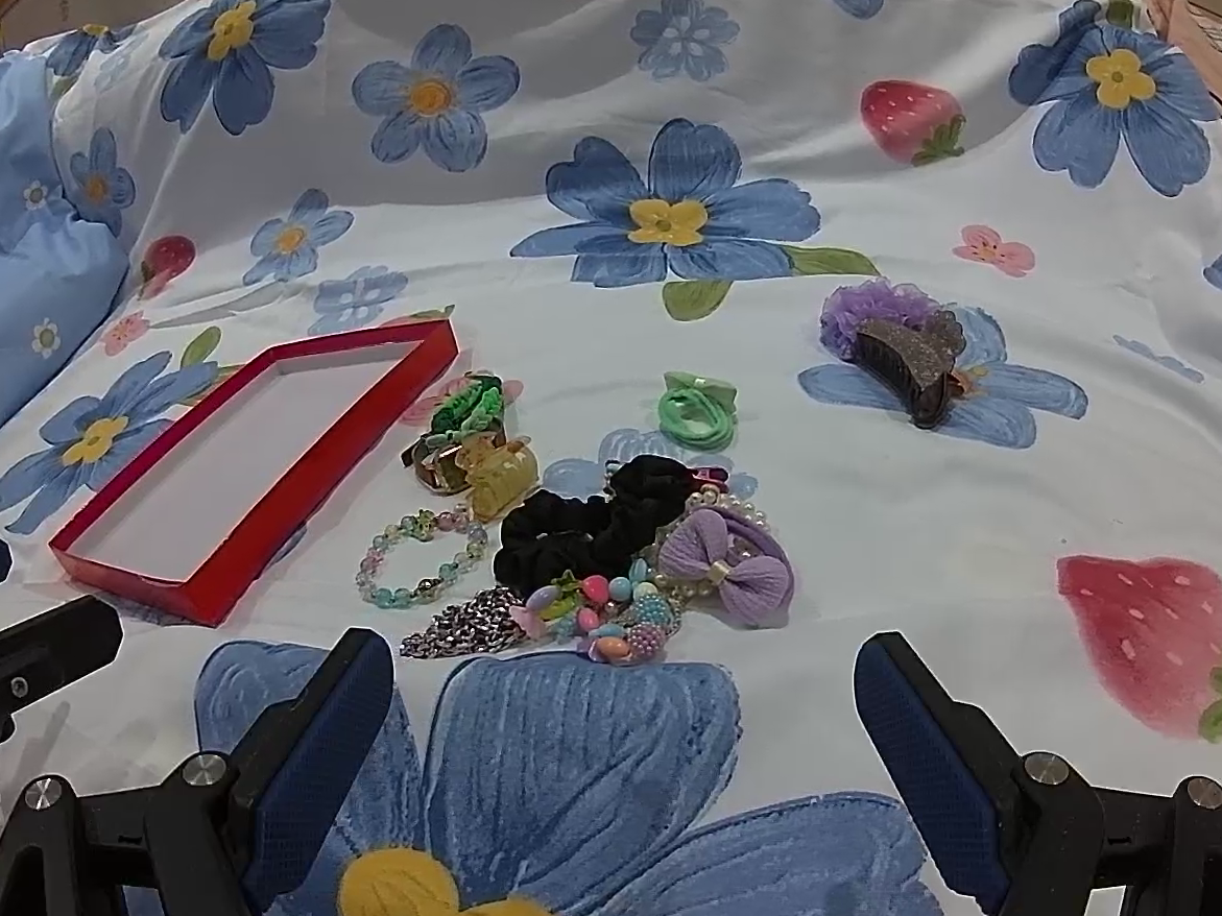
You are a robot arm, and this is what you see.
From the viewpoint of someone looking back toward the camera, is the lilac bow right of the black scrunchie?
no
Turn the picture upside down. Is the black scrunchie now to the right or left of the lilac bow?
right
